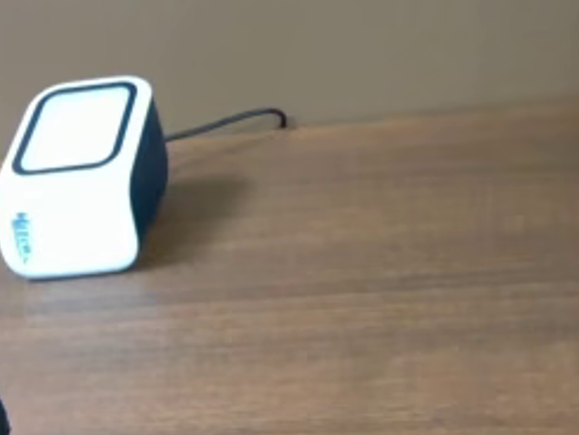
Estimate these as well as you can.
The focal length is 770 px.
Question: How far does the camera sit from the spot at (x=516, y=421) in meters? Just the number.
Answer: 0.327

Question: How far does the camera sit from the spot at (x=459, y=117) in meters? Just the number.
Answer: 0.593

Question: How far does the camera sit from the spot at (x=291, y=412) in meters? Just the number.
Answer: 0.360

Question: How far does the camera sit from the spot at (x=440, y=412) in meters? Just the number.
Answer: 0.340

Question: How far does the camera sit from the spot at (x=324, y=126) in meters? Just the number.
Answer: 0.627

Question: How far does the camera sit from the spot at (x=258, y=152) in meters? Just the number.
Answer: 0.606

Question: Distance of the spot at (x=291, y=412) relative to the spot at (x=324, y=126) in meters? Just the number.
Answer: 0.314

